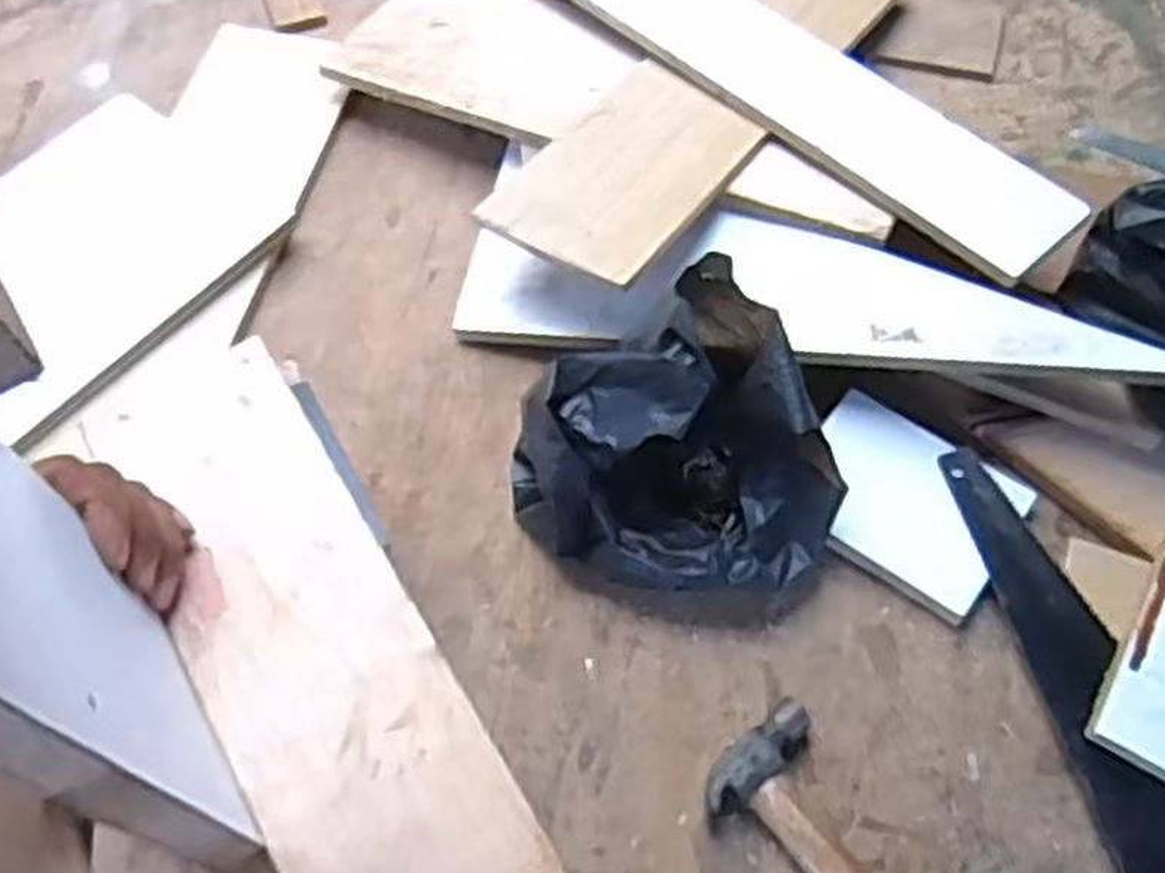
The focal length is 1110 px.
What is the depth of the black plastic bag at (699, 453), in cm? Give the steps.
Edge pixels: (712, 253), (714, 607)
Real size ≈ 21.9 cm
Size in pixels = √((714 − 712)² + (607 − 253)²) = 354 px
Distance from the camera = focal length × real size ÷ size in pixels = 1110 × 21.9 ÷ 354 = 68.7 cm
